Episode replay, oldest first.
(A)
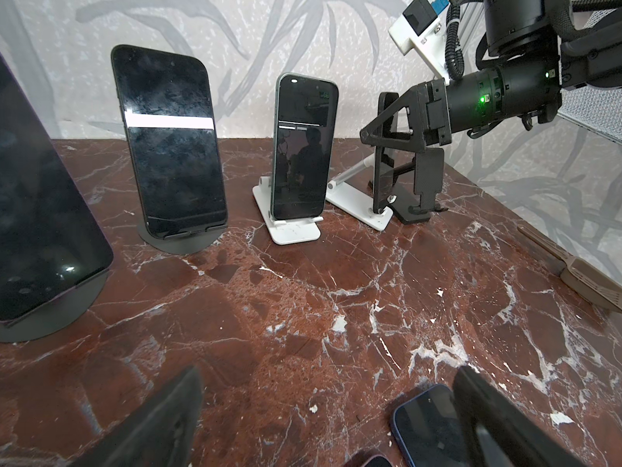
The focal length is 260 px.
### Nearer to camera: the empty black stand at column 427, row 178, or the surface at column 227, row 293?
The surface at column 227, row 293

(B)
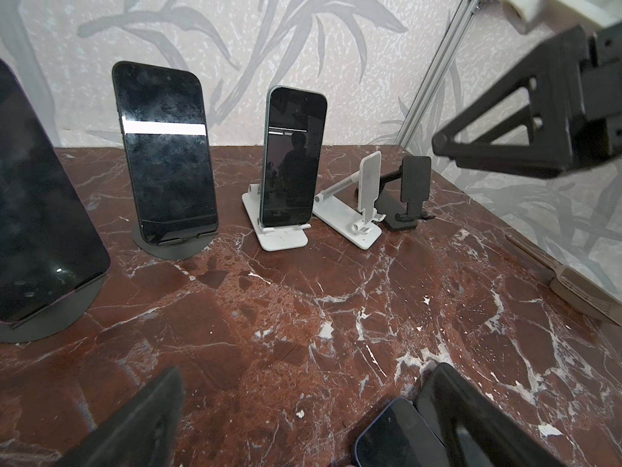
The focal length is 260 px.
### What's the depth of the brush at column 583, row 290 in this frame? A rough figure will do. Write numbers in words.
Four hundred sixty-seven millimetres

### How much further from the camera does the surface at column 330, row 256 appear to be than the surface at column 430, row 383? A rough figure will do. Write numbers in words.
Ninety-eight millimetres

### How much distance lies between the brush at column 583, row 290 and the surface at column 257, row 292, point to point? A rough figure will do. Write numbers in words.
Five hundred seventy-two millimetres

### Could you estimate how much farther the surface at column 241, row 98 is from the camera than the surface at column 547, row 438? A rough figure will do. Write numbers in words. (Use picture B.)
Two hundred twenty-seven millimetres

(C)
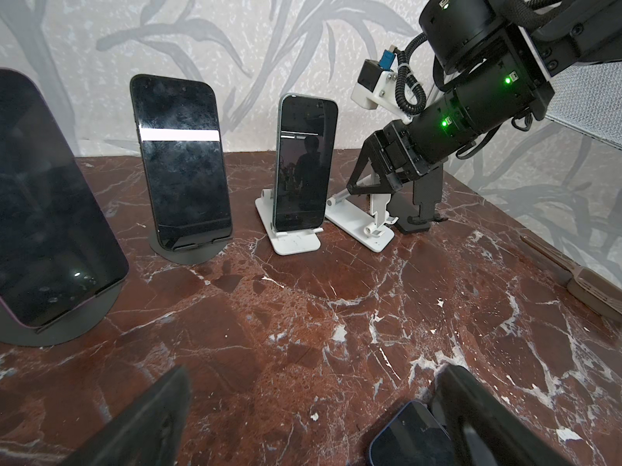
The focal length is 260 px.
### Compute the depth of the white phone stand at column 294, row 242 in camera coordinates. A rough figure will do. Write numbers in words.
Three hundred forty-five millimetres

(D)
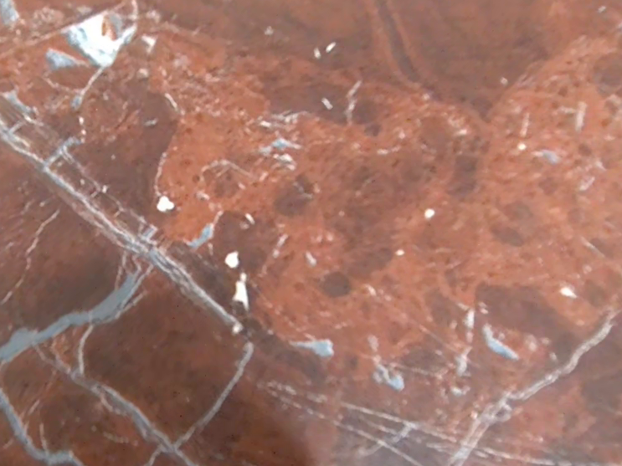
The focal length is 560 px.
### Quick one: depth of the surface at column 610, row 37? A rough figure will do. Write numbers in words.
One hundred thirty-three millimetres

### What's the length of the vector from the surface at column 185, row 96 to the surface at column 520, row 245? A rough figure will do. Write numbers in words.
Sixty-seven millimetres

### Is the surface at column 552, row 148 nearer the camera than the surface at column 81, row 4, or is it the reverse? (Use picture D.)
The surface at column 81, row 4

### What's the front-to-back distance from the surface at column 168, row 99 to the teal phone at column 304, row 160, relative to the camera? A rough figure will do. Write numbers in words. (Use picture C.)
Sixty-three millimetres

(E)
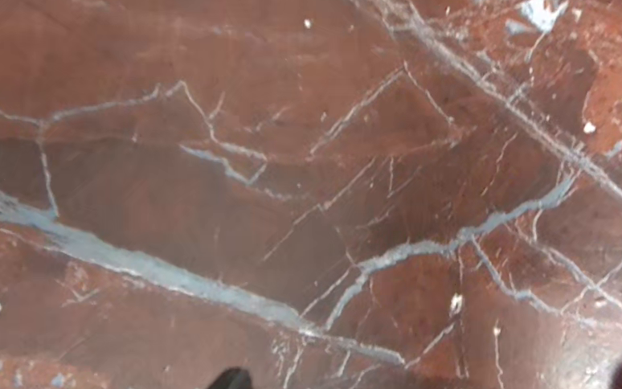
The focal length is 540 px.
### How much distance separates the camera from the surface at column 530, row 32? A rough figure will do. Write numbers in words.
One hundred thirty-four millimetres

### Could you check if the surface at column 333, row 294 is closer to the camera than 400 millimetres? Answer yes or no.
Yes

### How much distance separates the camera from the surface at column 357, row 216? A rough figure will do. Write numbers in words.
One hundred fifty-six millimetres

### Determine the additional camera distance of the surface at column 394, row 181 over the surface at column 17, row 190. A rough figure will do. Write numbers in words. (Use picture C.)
One hundred thirty-five millimetres

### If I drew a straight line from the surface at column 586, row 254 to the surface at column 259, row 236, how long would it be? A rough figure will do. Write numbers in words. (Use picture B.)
Six hundred ninety-eight millimetres

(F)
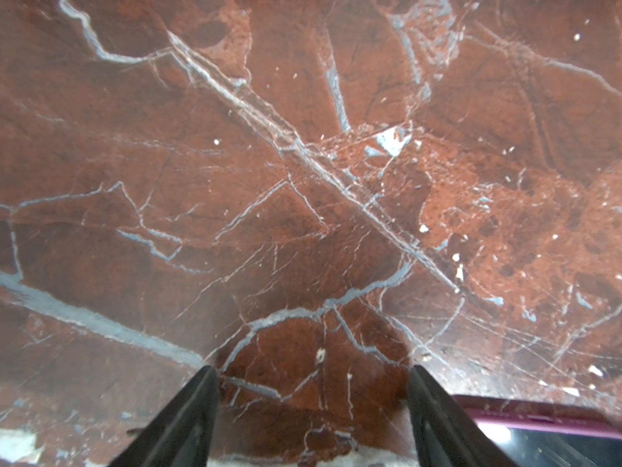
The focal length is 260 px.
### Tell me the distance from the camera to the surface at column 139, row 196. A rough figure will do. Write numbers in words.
One hundred millimetres

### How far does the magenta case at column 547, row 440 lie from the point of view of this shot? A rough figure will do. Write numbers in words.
Ninety millimetres

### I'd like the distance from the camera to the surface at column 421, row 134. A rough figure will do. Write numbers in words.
Ninety-seven millimetres

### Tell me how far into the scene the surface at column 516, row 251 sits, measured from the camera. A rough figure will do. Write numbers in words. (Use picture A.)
Four hundred sixty-four millimetres

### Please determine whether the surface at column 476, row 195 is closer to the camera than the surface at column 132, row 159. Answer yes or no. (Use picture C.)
No

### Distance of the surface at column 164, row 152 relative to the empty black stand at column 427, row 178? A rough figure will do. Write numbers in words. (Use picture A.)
Three hundred fifty-eight millimetres

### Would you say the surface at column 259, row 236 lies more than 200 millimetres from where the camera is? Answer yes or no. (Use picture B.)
Yes

